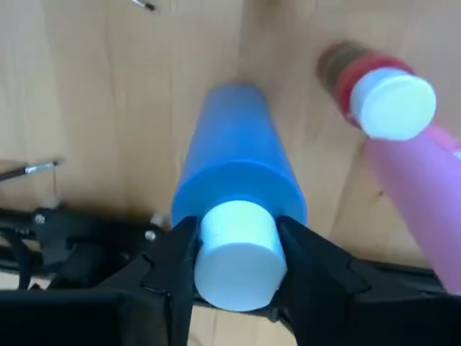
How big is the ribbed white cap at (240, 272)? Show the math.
Actual size ≈ 3.3 cm
Edge pixels: (235, 311), (249, 202)
Size in pixels = sqrt((249 - 235)^2 + (311 - 202)^2) = 110 px
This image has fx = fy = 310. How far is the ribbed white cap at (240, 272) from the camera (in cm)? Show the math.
Distance from the camera = focal length * actual size / size in pixels = 310 * 3.3 / 110 = 9.3 cm
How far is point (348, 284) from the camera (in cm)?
6.2
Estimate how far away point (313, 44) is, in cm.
20.1
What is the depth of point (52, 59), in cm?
23.5
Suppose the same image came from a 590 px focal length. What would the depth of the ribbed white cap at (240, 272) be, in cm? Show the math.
Distance from the camera = focal length * actual size / size in pixels = 590 * 3.3 / 110 = 17.7 cm
